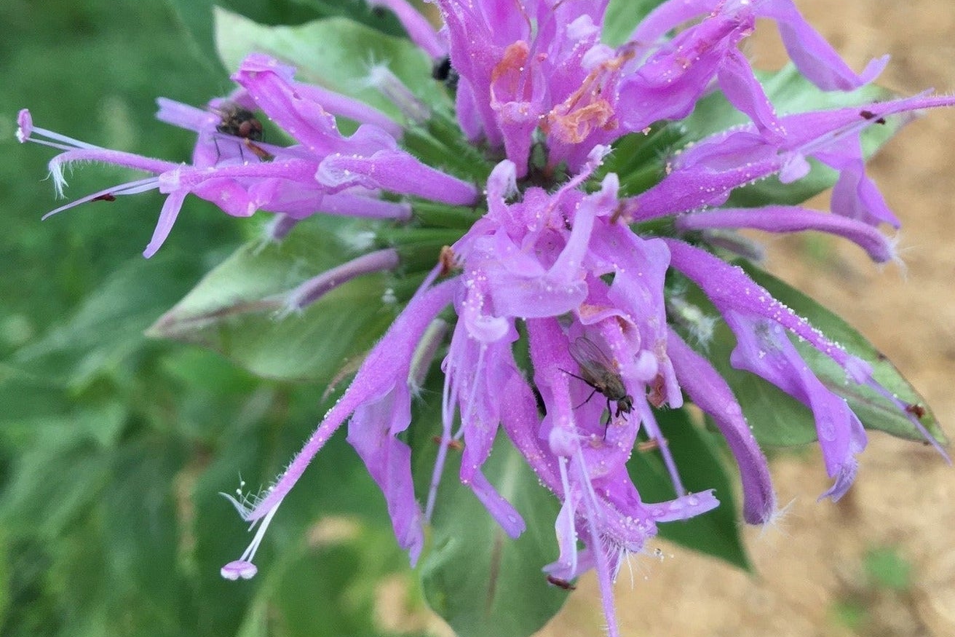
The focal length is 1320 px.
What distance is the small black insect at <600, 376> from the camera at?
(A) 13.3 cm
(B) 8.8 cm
B
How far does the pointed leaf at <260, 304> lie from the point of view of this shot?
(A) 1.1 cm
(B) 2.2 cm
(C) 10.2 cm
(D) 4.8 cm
C
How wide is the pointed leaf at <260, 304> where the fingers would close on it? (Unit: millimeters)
10 mm
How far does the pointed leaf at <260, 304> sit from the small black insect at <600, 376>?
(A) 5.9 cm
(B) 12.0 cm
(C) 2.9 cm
C
